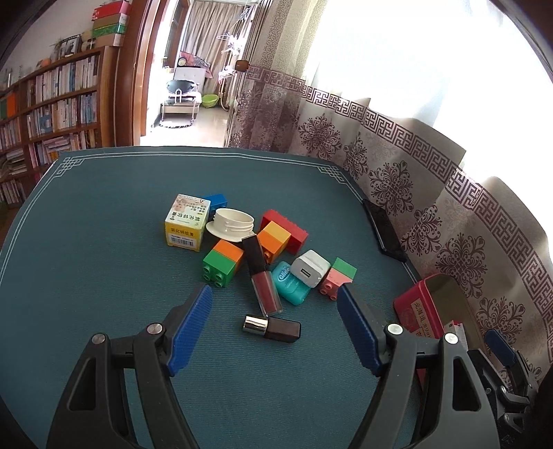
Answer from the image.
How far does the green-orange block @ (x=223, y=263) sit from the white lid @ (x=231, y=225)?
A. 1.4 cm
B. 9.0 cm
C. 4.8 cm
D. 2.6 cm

C.

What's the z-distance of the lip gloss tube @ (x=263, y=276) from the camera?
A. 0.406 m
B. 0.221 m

B.

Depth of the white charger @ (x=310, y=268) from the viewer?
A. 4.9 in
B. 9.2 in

B.

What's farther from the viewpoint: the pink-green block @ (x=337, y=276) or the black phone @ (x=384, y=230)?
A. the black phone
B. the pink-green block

A.

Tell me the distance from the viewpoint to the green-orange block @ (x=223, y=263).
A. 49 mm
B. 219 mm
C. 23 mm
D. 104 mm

B.

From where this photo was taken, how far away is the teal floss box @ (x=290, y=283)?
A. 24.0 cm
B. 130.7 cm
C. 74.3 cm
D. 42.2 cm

A.

